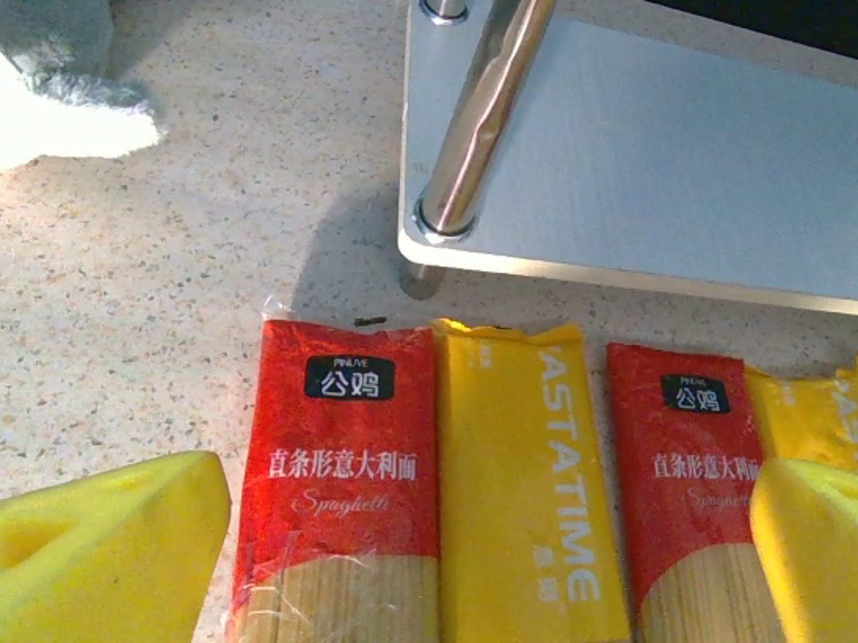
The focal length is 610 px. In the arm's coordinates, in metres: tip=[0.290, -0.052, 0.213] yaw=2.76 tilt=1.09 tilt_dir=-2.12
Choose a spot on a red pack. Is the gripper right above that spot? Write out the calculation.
Red pack: pixel (347, 486)
Spot straight below the gripper: (349, 599)
Offset right in the image ≈ -0.006 m
Offset up in the image ≈ 0.042 m
Image right, in the arm's axes = (cos(yaw), sin(yaw)) = (cos(2.76), sin(2.76)) = (-0.928, 0.372)
Image up, in the arm's axes = (-sin(yaw), cos(yaw)) = (-0.372, -0.928)
Move = offset right · image right + offset up · image up = -0.006 · (-0.928, 0.372) + 0.042 · (-0.372, -0.928) = (-0.010, -0.041) m
New position = tip + move = (0.290, -0.052) + (-0.010, -0.041) = (0.280, -0.093) m
Length of the move = √((-0.010)² + (-0.041)²) = 0.042 m
Lined up (within 0.02 m)? 0.042 ≥ 0.02, so no
